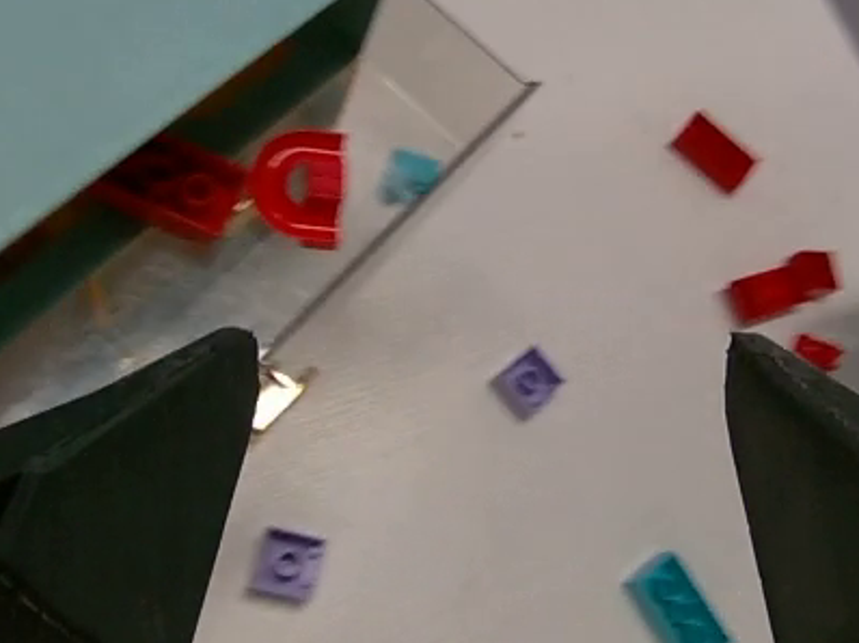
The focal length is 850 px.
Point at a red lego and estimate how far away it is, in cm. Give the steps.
Pixel: (721, 160)
Endpoints: (684, 129), (744, 178)
Size in pixels = sqrt((744 - 684)**2 + (178 - 129)**2) = 77 px
Actual size ~ 6.1 cm
Distance from the camera = focal length * actual size / size in pixels = 850 * 6.1 / 77 = 67.3 cm
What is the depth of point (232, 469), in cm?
13.8
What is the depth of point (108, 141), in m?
0.275
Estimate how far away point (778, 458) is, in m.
0.118
